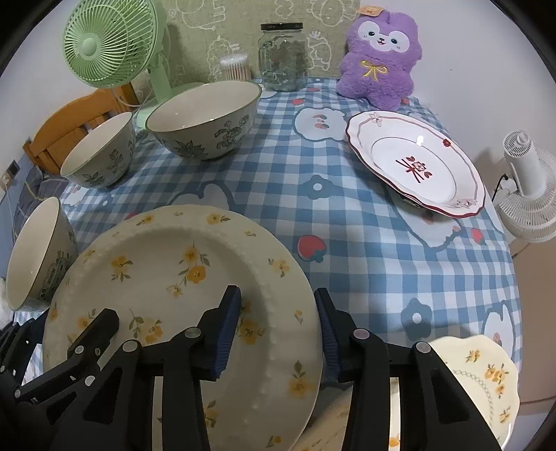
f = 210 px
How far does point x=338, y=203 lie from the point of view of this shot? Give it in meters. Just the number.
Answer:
0.182
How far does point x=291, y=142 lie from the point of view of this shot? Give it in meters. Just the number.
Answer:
0.232
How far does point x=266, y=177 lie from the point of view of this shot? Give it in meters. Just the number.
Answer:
0.204
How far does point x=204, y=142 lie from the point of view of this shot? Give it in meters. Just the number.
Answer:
0.169
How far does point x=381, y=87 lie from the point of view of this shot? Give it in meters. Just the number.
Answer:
0.251
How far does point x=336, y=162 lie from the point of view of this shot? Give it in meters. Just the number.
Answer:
0.210
